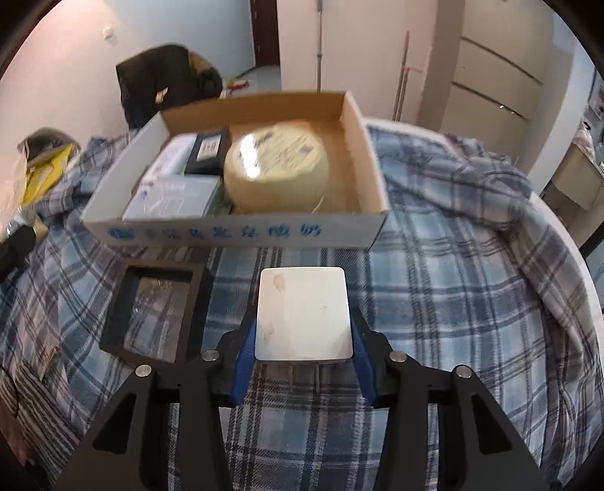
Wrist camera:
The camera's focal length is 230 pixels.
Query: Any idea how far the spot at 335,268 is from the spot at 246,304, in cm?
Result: roughly 5.8 cm
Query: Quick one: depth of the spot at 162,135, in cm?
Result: roughly 23.2 cm
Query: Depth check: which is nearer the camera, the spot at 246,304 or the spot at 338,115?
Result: the spot at 246,304
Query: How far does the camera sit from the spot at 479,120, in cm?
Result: roughly 73.7 cm
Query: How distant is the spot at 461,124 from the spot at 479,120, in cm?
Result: roughly 10.8 cm
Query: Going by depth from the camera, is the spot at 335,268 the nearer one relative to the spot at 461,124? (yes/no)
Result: yes
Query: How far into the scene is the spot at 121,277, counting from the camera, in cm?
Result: roughly 12.2 cm
